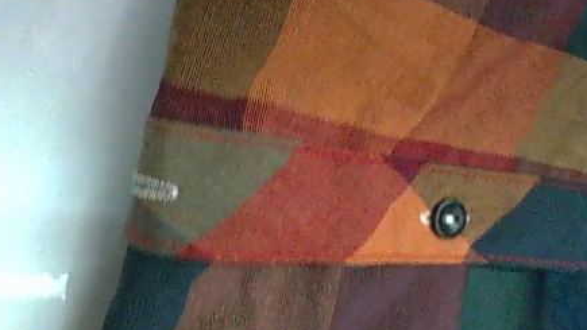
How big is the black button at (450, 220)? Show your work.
Actual size: about 1.2 cm
Opposite edges: (450, 198), (450, 237)
Apparent size = 237 - 198 = 39 px
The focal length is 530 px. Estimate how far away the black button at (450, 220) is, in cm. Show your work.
Distance from the camera = focal length * actual size / apparent size = 530 * 1.2 / 39 = 16.3 cm
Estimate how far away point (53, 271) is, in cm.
13.9
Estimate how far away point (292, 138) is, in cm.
12.4
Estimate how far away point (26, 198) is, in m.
0.130
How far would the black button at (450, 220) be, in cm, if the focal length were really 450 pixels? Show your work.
Distance from the camera = focal length * actual size / apparent size = 450 * 1.2 / 39 = 13.8 cm
